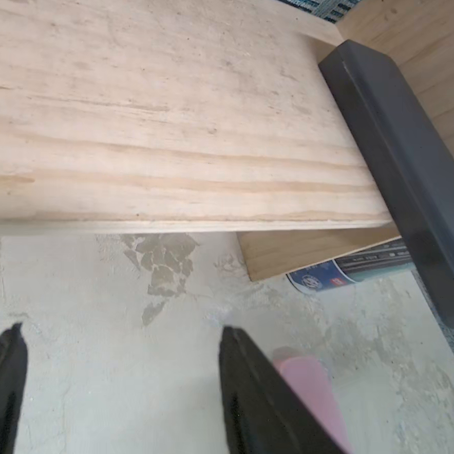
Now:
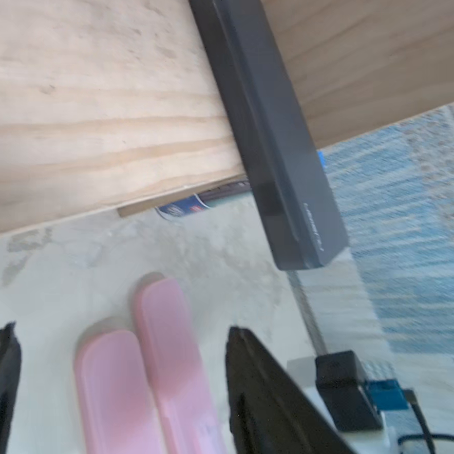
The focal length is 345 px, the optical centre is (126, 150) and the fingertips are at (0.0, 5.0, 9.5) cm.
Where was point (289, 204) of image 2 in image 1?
[451, 253]
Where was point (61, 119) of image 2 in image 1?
[223, 152]
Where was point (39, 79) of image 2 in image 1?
[206, 124]
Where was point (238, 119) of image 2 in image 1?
[380, 167]
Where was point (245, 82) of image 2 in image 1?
[385, 132]
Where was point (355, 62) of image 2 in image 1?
out of view
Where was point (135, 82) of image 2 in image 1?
[277, 131]
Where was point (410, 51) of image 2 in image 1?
out of view
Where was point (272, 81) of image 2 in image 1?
[417, 133]
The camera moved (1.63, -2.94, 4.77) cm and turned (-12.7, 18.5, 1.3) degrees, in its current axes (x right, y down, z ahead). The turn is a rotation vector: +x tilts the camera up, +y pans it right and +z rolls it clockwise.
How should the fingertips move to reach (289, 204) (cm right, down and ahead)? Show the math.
Same point in image 1: (451, 253)
Lens distortion: small
With the camera's turn undone = (451, 253) rotated by (12.7, -18.5, -1.3) degrees = (280, 157)
Parallax in y = 157 - 204 = -47 px
Pixels from centre = 157 - 150 = 7 px
Depth = (focal length * move down - pixels from centre * move ahead) / parallax = (345 * (-2.94) - 7 * 4.77) / (-47) = (-1014.3 - 33.39) / (-47) = -1047.69 / (-47) = 22.3 cm
Right of the camera ≈ 10.6 cm
Down from the camera ≈ 3.2 cm
From the fingertips = (right, down, depth) - fingertips = (10.6, 3.2, 22.3) - (0.0, 5.0, 9.5) = (10.6, -1.8, 12.8) cm
Is that point where the fingertips would close? no
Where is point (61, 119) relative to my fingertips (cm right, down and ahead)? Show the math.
Same point in image 1: (223, 152)
Lens distortion: small
With the camera's turn undone = (223, 152) rotated by (12.7, -18.5, -1.3) degrees = (109, 74)
Parallax in x = 109 - 61 = 48 px
Pixels from centre = 109 - 126 = -17 px
Depth = (focal length * move right - pixels from centre * move ahead) / parallax = (345 * 1.63 - (-17) * 4.77) / 48 = (562.35 - (-81.09)) / 48 = 643.44 / 48 = 13.4 cm
Right of the camera = (x - centre x) * depth / focal length = (61 - 126) * 13.4 / 345 = -2.5 cm
Down from the camera = (y - centre y) * depth / focal length = (119 - 150) * 13.4 / 345 = -1.2 cm
From the fingertips = (right, down, depth) - fingertips = (-2.5, -1.2, 13.4) - (0.0, 5.0, 9.5) = (-2.5, -6.2, 3.9) cm
Is that point where the fingertips would close? no
